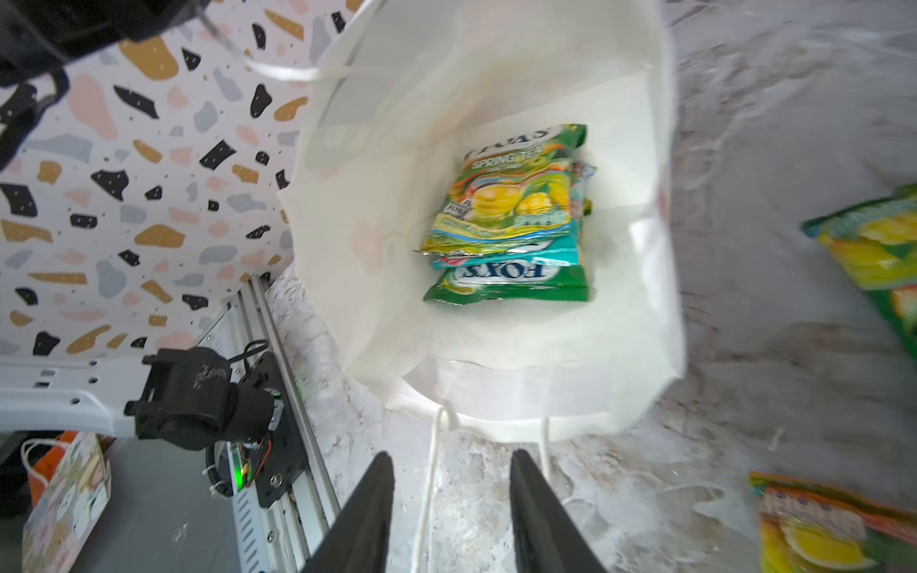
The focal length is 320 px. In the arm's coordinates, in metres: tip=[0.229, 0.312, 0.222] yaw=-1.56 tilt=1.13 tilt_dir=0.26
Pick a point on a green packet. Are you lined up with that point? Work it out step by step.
Green packet: pixel (514, 279)
Going straight down, the gripper lands at: (572, 498)
Error right in the image ≈ -0.003 m
Error up in the image ≈ 0.144 m
Image right, in the arm's axes = (cos(yaw), sin(yaw)) = (cos(-1.56), sin(-1.56)) = (0.011, -1.000)
Image up, in the arm's axes = (-sin(yaw), cos(yaw)) = (1.000, 0.011)
Move = error right × image right + error up × image up = -0.003 × (0.011, -1.000) + 0.144 × (1.000, 0.011) = (0.144, 0.005) m
New position = tip + move = (0.229, 0.312) + (0.144, 0.005) = (0.373, 0.317) m
Distance to move = √(0.144² + 0.005²) = 0.144 m
Lined up (within 0.02 m)? 0.144 ≥ 0.02, so no
